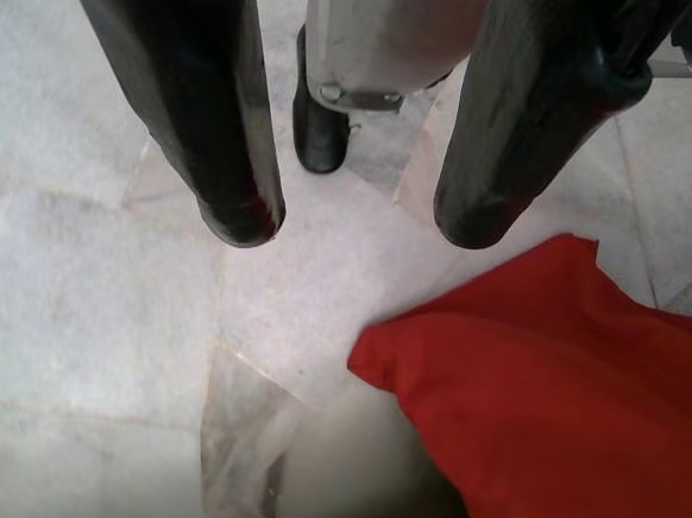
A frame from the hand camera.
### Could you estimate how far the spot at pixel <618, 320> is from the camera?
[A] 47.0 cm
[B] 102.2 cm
[A]

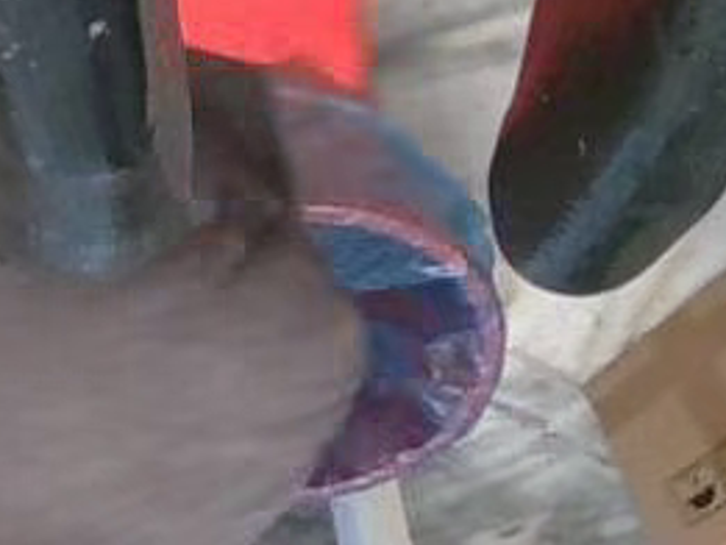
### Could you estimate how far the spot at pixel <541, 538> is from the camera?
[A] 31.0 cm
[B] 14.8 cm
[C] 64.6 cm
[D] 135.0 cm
[D]

